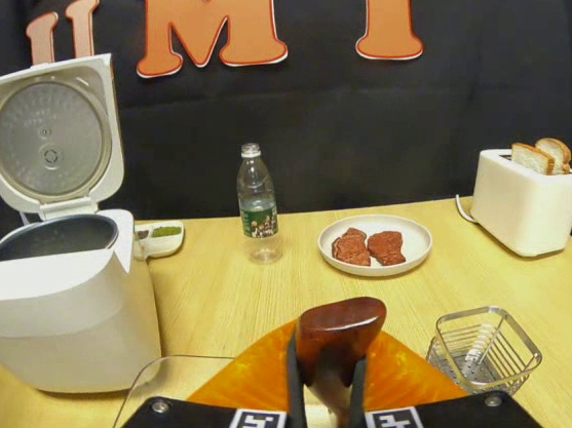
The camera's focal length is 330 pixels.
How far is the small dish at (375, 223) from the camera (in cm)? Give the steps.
True size ≈ 19.1 cm
Opposite edges: (318, 245), (430, 245)
Size in pixels = 430 - 318 = 112 px
Depth = focal length * true size / size in pixels = 330 * 19.1 / 112 = 56.3 cm
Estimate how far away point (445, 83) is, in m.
0.692
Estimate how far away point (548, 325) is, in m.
0.264
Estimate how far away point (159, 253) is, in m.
0.562
